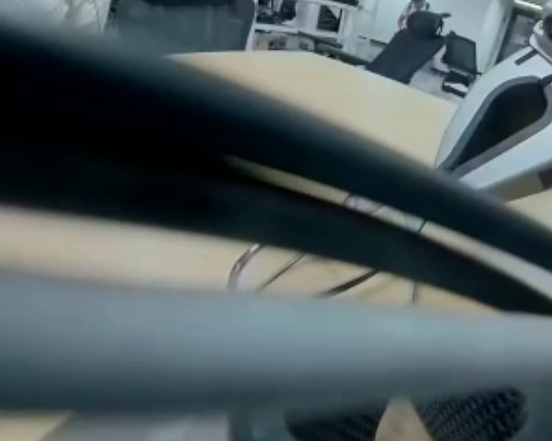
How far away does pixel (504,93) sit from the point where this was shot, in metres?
0.119 metres or so.

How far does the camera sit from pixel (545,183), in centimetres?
10.0 centimetres, roughly.

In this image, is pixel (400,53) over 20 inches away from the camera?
yes

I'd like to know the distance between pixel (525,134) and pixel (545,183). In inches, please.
1.2 inches or so.

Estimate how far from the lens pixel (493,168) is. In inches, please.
It's about 4.5 inches away.

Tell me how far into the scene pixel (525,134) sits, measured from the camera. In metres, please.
Looks like 0.101 metres.

